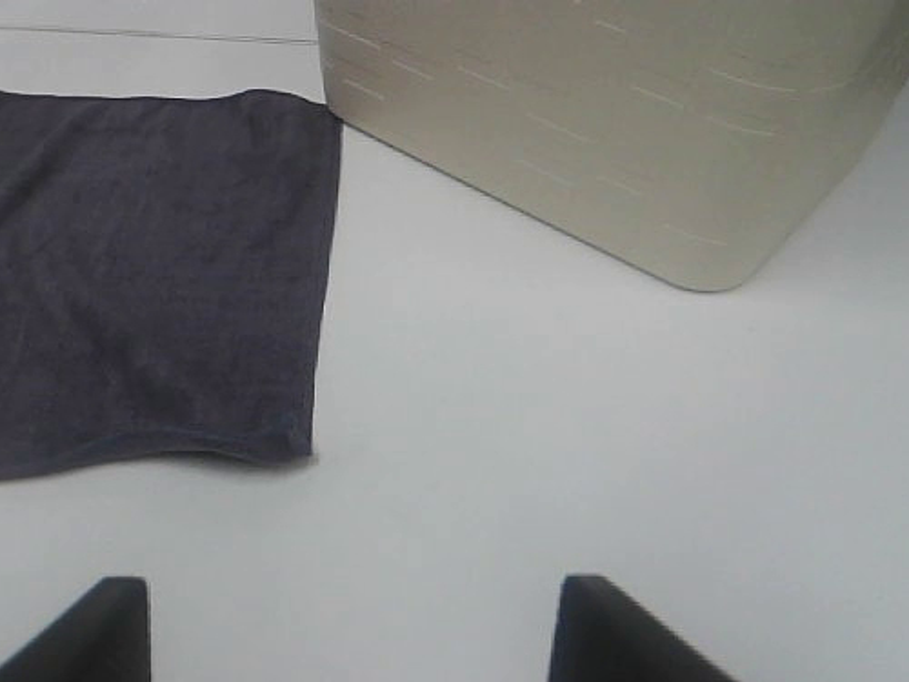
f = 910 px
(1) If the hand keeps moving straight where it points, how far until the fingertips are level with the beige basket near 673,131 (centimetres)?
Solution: 36.6 cm
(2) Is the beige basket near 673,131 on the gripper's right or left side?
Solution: Right
